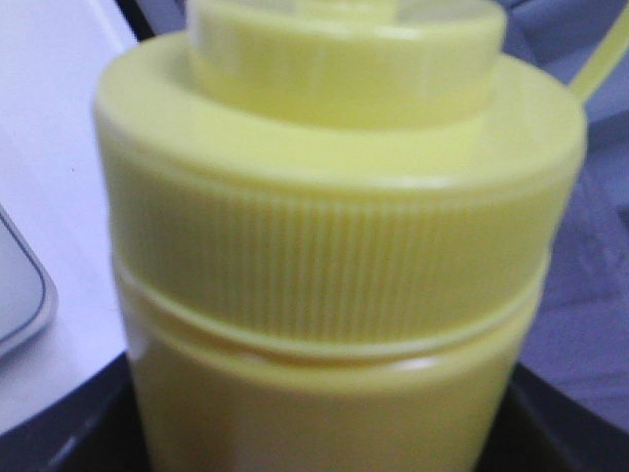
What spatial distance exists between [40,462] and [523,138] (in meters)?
0.126

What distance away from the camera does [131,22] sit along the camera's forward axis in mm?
379

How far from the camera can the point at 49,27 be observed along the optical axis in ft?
1.076

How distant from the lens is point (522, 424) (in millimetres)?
68

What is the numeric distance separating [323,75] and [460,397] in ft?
0.135

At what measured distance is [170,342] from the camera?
57 mm

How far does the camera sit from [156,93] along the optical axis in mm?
60

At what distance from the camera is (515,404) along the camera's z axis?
0.068m

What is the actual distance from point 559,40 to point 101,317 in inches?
31.53

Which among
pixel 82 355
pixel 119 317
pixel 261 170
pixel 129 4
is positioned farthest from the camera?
pixel 129 4

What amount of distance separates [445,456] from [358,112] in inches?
1.79

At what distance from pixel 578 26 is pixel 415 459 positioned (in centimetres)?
88.2

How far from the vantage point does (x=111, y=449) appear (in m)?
0.068

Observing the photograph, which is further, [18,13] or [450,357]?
[18,13]

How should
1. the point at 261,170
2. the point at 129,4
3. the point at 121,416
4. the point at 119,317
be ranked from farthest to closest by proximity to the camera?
the point at 129,4, the point at 119,317, the point at 121,416, the point at 261,170

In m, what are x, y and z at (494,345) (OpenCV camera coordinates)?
(0.022, 0.013, 0.063)

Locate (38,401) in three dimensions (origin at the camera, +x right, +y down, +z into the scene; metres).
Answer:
(-0.143, 0.086, 0.264)

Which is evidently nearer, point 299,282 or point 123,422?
point 299,282

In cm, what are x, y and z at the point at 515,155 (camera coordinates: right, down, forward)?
(4.3, -1.7, 10.9)

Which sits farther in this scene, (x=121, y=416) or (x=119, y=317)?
(x=119, y=317)

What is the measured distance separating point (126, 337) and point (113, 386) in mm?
11

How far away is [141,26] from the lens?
38.0 centimetres

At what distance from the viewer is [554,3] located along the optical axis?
2.480ft
